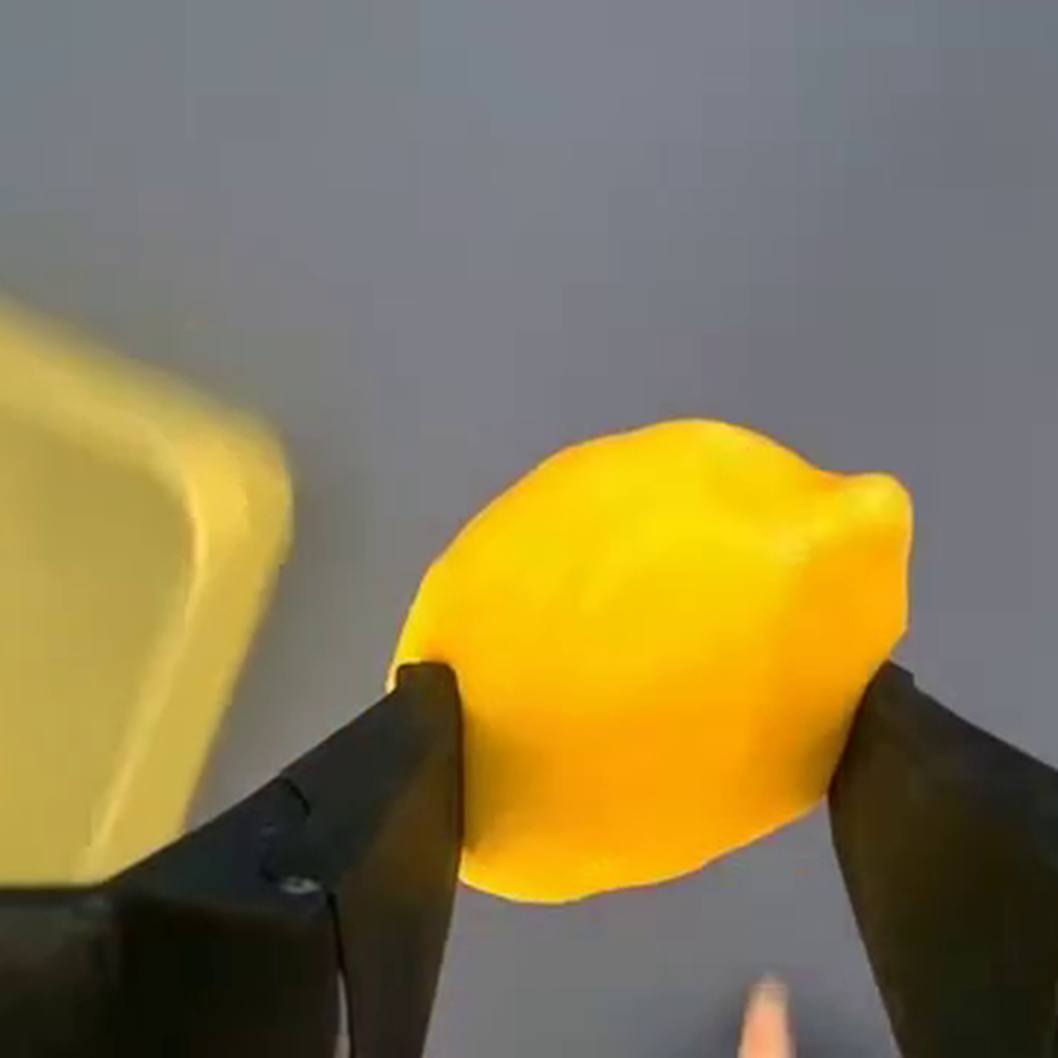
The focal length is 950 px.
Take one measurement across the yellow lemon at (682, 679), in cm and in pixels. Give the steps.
Actual span ≈ 4.6 cm
Edge pixels: (609, 435), (734, 848)
Span in pixels = sqrt((734 - 609)^2 + (848 - 435)^2) = 432 px
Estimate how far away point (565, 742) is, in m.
0.095
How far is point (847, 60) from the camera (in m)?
0.190
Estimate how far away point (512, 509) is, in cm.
10.3
